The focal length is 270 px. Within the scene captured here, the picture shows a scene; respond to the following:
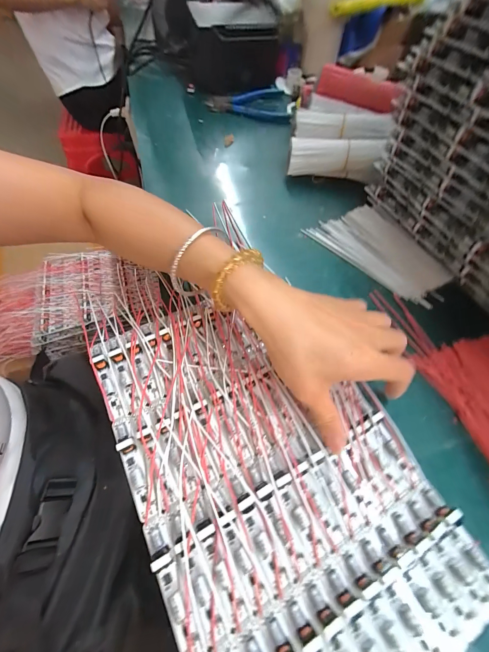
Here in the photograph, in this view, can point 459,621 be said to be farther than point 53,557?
No

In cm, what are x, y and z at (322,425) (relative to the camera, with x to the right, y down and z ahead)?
(5.8, 7.3, 20.3)

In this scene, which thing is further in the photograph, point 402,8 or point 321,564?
point 402,8

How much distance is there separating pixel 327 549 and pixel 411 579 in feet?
0.182

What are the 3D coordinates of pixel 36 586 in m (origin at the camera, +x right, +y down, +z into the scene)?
(-0.191, 0.238, 0.250)

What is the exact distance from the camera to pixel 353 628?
0.547ft

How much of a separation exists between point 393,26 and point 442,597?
695 millimetres

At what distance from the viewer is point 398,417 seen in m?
0.235

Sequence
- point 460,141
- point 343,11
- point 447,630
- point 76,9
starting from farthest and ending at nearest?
point 76,9 → point 343,11 → point 460,141 → point 447,630

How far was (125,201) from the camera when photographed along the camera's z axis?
237 mm

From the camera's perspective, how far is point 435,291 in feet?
0.977

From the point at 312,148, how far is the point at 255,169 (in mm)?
85

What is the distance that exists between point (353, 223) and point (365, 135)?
0.380 feet

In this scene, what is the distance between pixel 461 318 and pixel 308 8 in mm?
533

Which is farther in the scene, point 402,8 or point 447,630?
point 402,8

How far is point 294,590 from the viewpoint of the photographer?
0.571ft

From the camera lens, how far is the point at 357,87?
0.368 metres

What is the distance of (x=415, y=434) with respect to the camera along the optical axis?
230 millimetres

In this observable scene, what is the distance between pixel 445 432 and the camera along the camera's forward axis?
0.750 feet

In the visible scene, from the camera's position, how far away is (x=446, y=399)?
241 millimetres

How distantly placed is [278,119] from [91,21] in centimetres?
75.5

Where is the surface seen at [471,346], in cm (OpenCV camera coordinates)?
(21.3, 1.9, 25.6)

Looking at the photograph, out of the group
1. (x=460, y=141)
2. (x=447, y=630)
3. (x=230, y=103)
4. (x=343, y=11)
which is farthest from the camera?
(x=230, y=103)
